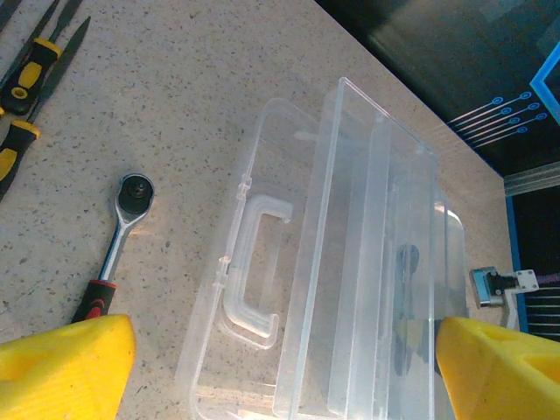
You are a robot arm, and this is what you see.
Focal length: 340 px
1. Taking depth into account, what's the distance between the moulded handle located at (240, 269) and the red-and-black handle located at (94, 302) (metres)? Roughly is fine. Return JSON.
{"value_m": 0.12}
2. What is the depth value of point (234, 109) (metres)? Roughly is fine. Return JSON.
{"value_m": 0.35}
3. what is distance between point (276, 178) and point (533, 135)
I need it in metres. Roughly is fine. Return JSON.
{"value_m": 0.63}
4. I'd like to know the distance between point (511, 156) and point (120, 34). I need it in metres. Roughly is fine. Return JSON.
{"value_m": 0.80}
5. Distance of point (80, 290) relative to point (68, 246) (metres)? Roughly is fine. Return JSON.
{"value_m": 0.03}
